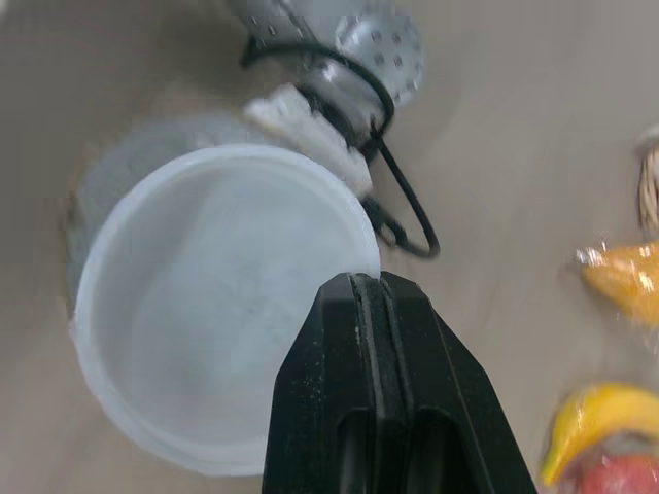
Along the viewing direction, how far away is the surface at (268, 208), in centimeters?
That's 10.3 centimeters.

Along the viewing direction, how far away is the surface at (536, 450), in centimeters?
That's 29.9 centimeters.

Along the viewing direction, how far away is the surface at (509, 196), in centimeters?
That's 31.7 centimeters.

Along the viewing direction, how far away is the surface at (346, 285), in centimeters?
That's 8.5 centimeters.

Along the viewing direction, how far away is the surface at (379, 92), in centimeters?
That's 20.2 centimeters.

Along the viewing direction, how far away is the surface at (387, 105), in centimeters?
That's 20.6 centimeters.

